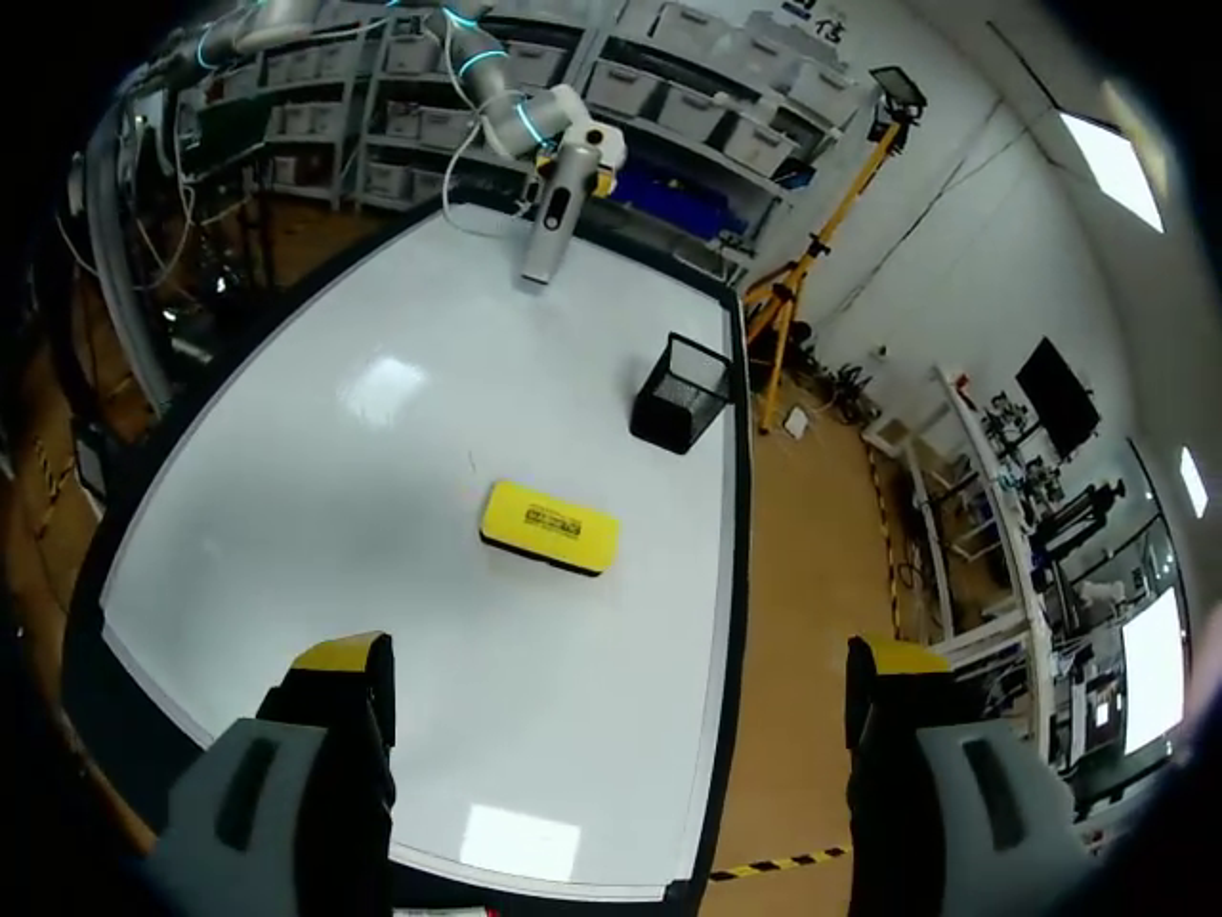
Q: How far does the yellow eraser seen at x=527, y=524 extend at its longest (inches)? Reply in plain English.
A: The physical length of the yellow eraser seen at x=527, y=524 comes to roughly 4.3 inches.
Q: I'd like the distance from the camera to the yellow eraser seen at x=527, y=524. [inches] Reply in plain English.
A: In camera coordinates, the yellow eraser seen at x=527, y=524 has a depth of 12.3 inches.
